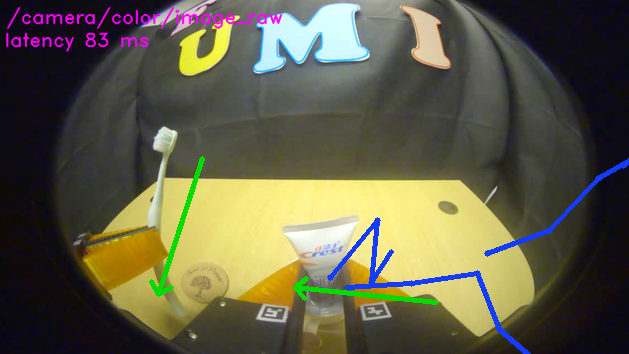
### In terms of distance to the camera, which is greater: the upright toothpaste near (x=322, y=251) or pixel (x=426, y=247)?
Pixel (x=426, y=247).

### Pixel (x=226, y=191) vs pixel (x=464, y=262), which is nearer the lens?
Pixel (x=464, y=262).

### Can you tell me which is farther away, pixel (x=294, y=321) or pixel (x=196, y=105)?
Pixel (x=196, y=105).

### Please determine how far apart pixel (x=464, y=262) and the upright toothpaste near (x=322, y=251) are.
Approx. 25.5 centimetres.

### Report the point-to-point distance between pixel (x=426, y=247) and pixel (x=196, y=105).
Approx. 78.1 centimetres.

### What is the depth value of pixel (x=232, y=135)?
Approx. 53.3 centimetres.

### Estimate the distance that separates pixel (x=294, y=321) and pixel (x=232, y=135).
Approx. 58.3 centimetres.

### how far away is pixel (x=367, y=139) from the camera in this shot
Approx. 47.6 centimetres.

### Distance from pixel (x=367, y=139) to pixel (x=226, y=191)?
Approx. 39.1 centimetres.

